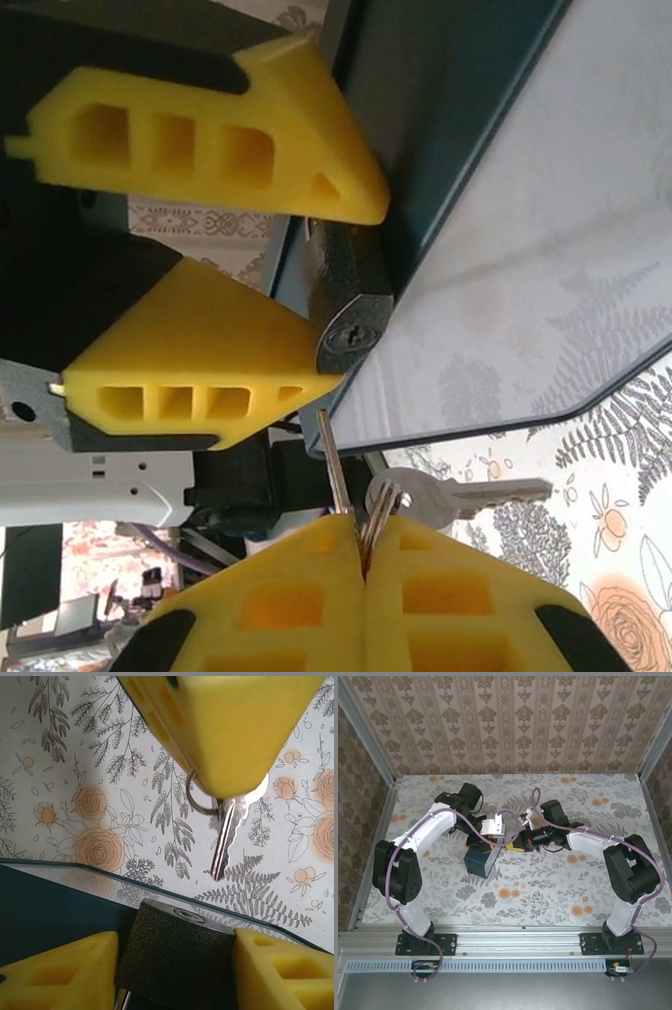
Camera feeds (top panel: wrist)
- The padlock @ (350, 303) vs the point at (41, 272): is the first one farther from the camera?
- no
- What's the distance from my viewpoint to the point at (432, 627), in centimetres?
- Roughly 5.9 centimetres from the viewpoint.
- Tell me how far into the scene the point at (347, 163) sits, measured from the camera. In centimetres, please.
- 9.9 centimetres from the camera.
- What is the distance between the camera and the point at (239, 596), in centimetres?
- Roughly 6.7 centimetres from the viewpoint.
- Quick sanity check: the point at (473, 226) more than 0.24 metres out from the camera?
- no
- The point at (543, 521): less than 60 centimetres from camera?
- yes
